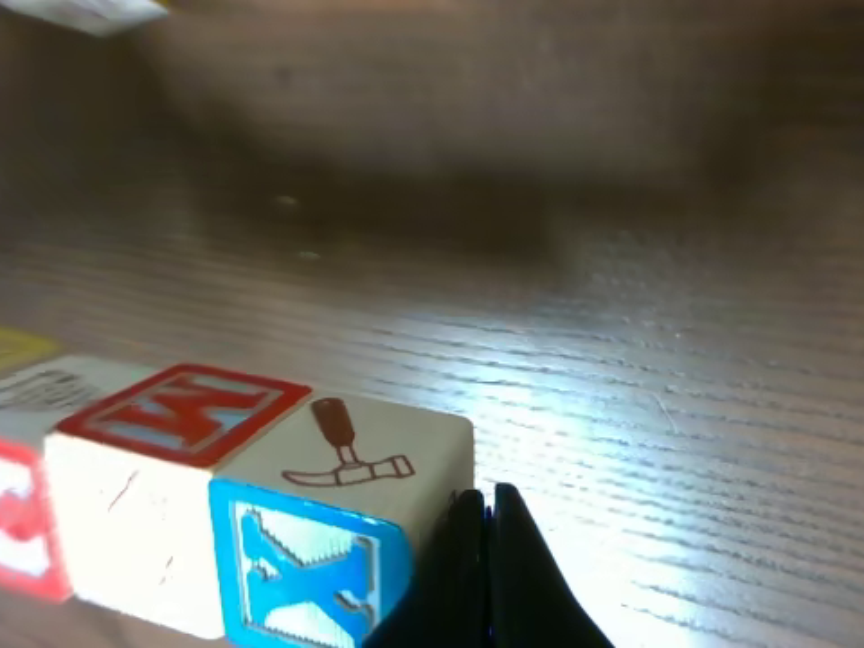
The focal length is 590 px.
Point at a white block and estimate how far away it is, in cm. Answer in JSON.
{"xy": [330, 495], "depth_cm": 7.5}
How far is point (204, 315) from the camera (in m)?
0.193
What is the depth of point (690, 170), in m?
0.138
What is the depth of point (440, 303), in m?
0.165
